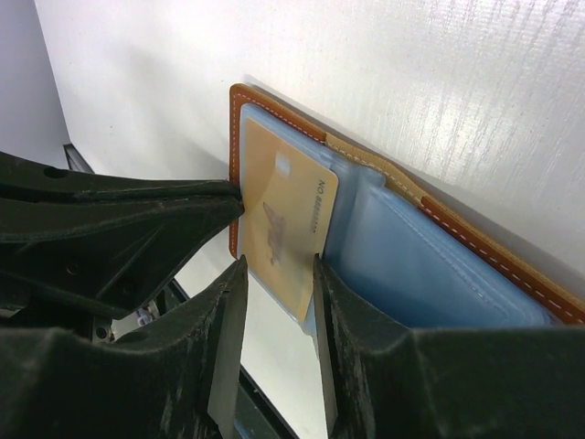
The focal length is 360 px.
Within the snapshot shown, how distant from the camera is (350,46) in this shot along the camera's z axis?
0.113 m

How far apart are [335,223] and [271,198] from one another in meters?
0.040

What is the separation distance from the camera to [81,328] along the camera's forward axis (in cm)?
17.1

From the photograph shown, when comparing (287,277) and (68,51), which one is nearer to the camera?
(287,277)

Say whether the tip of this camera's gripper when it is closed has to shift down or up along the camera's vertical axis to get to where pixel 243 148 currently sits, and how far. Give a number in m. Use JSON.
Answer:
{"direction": "up", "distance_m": 0.052}

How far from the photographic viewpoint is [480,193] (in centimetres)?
9.5

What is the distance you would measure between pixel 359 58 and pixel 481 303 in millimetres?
79

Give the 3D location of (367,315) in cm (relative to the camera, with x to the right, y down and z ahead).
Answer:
(1.8, 2.3, 8.8)

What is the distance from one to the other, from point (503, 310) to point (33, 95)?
685 mm

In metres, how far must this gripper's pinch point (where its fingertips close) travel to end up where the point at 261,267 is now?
0.036

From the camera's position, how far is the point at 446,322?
0.093m

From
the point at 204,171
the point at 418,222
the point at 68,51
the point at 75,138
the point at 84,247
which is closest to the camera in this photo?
the point at 418,222

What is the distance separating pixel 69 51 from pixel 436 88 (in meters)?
0.442

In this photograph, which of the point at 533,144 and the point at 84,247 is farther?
the point at 84,247

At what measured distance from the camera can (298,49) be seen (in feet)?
0.429

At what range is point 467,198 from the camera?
0.324ft

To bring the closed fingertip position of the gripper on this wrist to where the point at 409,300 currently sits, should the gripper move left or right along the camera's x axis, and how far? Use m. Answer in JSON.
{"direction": "right", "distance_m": 0.039}

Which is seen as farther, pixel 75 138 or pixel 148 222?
pixel 75 138

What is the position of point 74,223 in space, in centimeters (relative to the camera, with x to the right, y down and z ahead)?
(-8.9, 0.1, 14.3)

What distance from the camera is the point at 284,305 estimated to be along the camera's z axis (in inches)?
6.94

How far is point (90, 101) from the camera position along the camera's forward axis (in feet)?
1.279

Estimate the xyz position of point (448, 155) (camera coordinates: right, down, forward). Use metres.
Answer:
(0.043, -0.018, 0.099)

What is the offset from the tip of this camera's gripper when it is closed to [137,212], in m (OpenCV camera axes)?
(-0.062, -0.023, 0.006)

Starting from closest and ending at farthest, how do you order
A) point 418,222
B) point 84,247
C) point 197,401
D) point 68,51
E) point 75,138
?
point 197,401, point 418,222, point 84,247, point 68,51, point 75,138

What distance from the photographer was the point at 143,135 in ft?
0.946

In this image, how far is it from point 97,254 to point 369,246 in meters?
0.124
